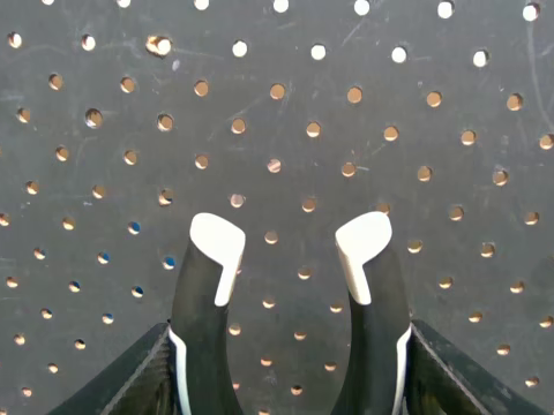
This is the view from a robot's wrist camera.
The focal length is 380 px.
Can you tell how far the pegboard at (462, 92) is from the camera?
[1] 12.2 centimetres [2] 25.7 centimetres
1
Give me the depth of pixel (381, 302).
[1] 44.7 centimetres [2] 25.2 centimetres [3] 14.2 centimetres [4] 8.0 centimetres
4
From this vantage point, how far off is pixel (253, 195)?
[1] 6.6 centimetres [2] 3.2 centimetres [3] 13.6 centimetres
3
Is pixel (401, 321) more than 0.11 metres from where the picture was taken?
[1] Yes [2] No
2
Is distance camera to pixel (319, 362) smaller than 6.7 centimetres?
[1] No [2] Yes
1
